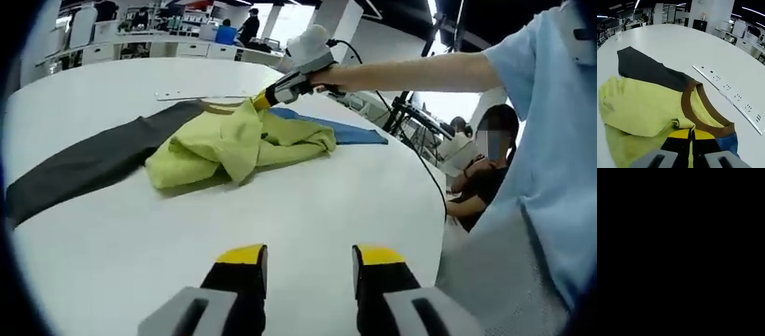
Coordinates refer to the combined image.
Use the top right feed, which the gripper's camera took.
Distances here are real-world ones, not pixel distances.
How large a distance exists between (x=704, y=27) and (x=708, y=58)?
7.651ft

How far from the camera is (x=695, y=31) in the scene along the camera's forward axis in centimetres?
81.7

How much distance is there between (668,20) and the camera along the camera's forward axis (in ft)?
16.31

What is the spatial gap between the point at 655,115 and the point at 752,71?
45.3 cm

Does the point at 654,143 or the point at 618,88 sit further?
the point at 618,88

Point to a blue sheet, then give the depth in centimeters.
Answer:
(727, 141), 11.5 centimeters

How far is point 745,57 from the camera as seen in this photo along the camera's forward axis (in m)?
0.45

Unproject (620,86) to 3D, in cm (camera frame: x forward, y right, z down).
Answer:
(19.3, -16.1, 0.4)

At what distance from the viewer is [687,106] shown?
0.17m

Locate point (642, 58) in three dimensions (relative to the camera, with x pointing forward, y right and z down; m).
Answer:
(0.309, -0.153, -0.100)

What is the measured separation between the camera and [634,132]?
11.3cm

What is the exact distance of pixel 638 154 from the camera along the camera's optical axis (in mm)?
90

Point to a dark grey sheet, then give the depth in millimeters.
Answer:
[646, 69], 254 millimeters

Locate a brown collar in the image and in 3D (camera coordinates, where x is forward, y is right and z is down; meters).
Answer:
[695,106], at (0.169, 0.029, 0.045)

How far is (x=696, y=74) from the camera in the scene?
258 mm

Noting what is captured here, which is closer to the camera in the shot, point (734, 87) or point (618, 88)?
point (618, 88)

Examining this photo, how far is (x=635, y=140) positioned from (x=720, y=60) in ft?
1.30

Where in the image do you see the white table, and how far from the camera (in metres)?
(677, 43), 0.444 metres

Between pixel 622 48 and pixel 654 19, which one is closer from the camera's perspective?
pixel 622 48

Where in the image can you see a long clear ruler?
(731,96)

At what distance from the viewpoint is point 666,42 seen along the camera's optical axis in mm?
451

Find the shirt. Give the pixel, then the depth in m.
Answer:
(642,108), 0.156 m

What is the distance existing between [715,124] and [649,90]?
0.16m
